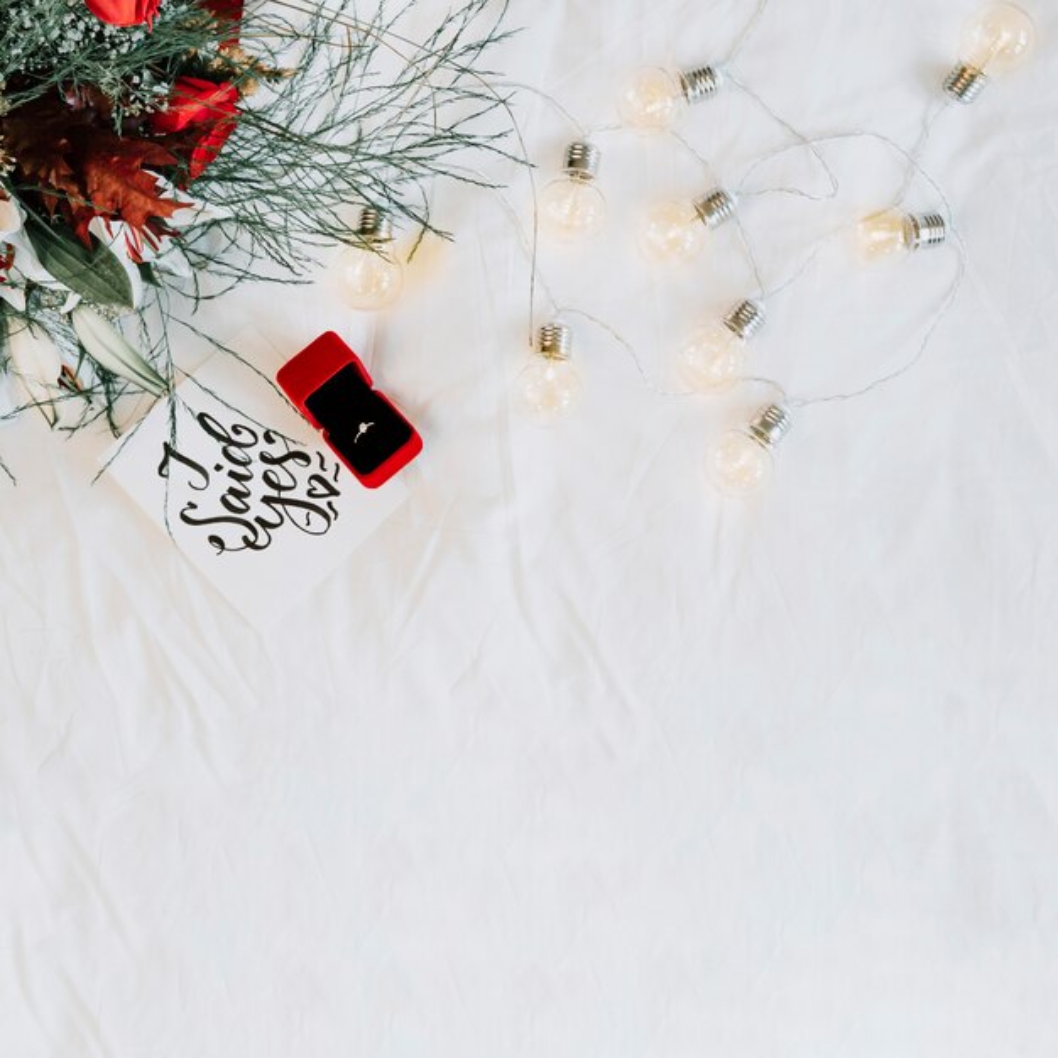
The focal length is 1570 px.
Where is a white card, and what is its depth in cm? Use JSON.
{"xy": [249, 489], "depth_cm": 104.3}
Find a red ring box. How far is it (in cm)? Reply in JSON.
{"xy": [349, 409], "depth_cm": 101.4}
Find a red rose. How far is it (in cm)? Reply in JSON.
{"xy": [200, 119], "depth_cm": 84.7}
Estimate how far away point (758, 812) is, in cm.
102.3
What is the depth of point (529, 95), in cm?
102.3
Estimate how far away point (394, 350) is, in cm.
103.6
